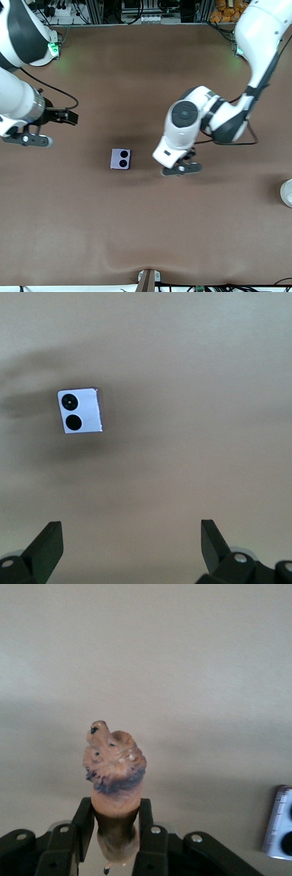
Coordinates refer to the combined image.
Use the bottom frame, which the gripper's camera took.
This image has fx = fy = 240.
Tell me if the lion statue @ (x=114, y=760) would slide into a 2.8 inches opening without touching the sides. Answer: Yes.
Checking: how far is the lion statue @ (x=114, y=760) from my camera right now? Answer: About 0.116 meters.
